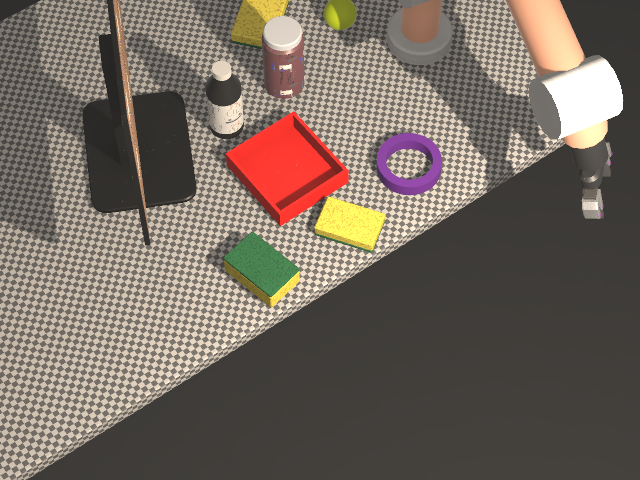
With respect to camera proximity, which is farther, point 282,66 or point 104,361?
point 282,66

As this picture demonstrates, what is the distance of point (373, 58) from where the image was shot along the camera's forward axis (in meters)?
2.732

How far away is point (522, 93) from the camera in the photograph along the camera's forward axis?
269.3 centimetres

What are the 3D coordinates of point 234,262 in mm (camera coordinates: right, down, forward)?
(-132, 35, 2481)

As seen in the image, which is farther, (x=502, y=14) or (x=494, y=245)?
(x=494, y=245)

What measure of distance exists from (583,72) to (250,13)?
846 mm

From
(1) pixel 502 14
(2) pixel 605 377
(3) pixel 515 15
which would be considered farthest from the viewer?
(2) pixel 605 377

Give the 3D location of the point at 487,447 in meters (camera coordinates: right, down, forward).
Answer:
(0.346, 0.429, 3.319)

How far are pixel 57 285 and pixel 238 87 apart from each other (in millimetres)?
424

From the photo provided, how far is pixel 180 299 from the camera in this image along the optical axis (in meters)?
2.493

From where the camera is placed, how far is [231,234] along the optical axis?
2553 mm

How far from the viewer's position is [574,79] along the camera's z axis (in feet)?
6.734

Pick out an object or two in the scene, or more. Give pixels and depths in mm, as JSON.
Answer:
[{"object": "sponge", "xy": [261, 269], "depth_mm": 2475}, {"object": "monitor", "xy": [153, 137], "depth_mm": 2637}]

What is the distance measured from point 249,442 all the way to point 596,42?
1318 mm

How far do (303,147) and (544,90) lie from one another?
66.0 cm

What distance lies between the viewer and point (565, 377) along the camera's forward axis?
11.156ft

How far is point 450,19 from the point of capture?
109.24 inches

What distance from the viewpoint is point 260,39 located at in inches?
107.12
